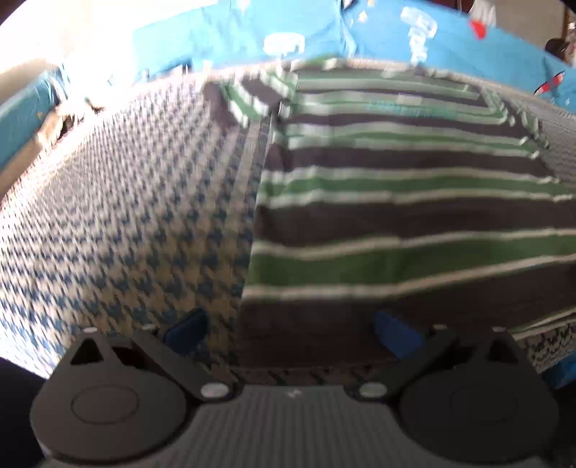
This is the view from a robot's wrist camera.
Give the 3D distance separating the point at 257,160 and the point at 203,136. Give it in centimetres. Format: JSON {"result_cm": 9}
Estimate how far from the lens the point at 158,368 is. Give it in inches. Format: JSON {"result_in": 3}
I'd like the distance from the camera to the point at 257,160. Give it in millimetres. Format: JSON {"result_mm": 249}
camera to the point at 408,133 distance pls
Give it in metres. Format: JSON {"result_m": 0.26}
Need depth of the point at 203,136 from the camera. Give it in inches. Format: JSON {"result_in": 11}
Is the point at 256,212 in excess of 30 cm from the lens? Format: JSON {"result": false}
